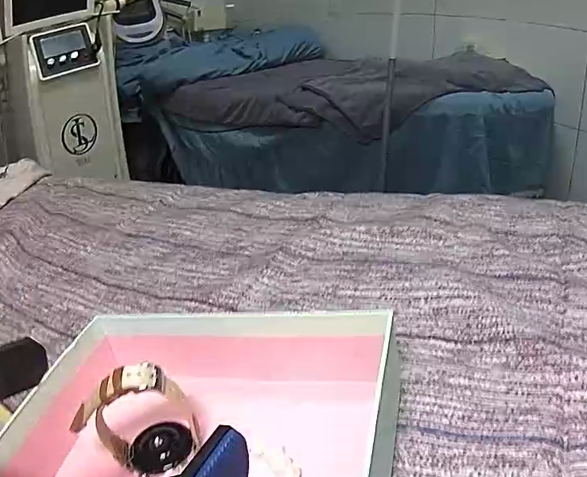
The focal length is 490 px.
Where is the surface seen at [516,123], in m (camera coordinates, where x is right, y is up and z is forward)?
(0.485, 0.270, 0.995)

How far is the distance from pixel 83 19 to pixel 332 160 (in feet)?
3.865

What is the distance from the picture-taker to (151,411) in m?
0.283

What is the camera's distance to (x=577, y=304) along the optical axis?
11.16 inches

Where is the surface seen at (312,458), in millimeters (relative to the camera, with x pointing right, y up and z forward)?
(6, -108, 227)

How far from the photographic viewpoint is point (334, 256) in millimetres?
418

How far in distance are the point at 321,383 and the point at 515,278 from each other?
0.165 metres

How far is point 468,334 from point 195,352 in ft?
0.562

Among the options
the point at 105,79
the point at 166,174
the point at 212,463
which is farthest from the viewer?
the point at 166,174

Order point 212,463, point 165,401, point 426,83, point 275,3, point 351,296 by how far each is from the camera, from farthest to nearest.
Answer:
point 275,3 > point 426,83 > point 351,296 > point 165,401 > point 212,463

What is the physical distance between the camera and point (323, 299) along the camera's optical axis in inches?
14.17

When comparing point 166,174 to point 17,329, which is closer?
point 17,329

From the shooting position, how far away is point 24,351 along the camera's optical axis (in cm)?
15.0

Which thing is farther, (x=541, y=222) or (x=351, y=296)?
(x=541, y=222)

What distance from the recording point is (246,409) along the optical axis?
10.64 inches

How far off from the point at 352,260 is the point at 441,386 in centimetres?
16.5

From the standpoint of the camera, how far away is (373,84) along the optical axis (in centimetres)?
96.1

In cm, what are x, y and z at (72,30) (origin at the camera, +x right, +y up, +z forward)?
(-81.4, 72.0, 148.0)

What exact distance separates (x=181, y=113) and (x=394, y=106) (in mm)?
966

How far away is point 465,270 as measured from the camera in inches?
13.76

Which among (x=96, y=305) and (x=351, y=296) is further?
(x=96, y=305)

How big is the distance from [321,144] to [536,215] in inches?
26.09

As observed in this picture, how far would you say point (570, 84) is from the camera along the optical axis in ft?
3.900
